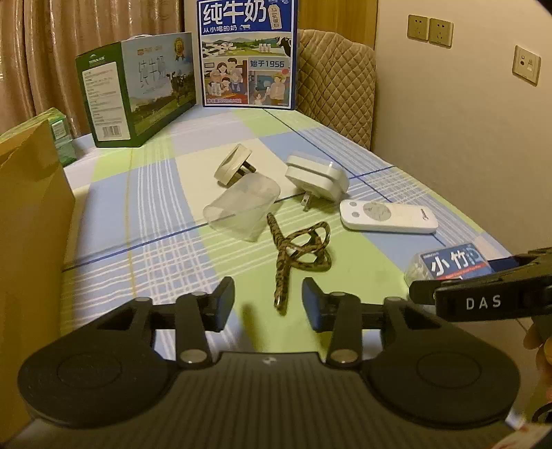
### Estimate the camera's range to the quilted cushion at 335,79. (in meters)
about 0.668m

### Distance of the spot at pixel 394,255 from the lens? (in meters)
about 0.227m

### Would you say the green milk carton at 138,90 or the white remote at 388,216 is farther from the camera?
the green milk carton

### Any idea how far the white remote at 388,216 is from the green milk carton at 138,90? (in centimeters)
about 43.5cm

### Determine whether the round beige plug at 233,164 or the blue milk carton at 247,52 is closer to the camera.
the round beige plug

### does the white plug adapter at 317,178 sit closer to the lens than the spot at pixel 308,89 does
yep

